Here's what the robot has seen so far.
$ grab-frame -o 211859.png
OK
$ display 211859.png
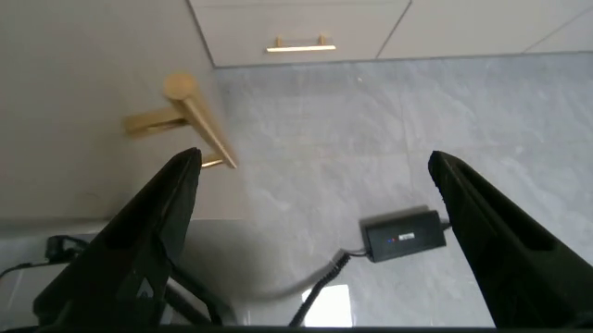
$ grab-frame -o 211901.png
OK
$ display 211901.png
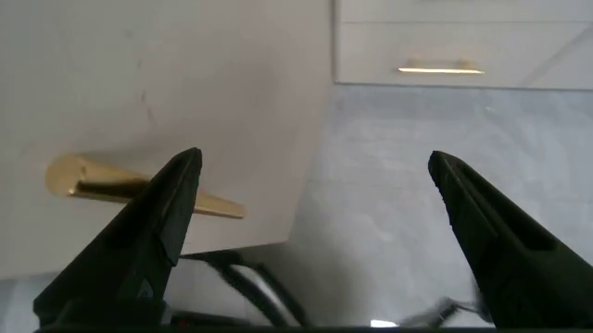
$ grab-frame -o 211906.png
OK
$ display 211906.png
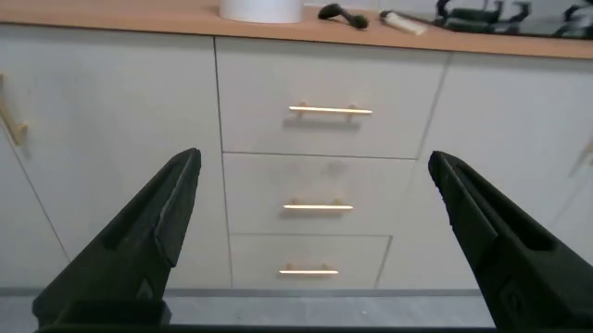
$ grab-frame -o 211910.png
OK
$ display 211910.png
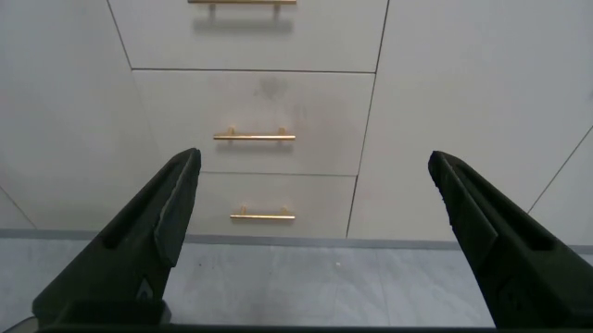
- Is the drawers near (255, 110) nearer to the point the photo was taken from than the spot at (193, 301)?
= yep
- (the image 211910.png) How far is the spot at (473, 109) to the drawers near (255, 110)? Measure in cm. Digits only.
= 37.9
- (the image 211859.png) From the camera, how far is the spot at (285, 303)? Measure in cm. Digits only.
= 79.1
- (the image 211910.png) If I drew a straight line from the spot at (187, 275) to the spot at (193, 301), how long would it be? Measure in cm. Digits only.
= 7.4
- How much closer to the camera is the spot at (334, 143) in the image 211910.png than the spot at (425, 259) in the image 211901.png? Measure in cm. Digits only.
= 15.8
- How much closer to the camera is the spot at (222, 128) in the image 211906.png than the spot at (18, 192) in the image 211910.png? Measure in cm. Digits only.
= 12.1
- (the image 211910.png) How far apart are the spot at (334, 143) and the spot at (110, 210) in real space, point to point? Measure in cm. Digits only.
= 55.4
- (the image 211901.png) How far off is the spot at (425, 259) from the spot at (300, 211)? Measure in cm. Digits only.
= 32.4
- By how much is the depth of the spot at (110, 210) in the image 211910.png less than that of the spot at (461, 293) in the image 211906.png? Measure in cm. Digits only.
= 28.5
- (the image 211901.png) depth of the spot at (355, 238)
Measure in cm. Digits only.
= 75.8
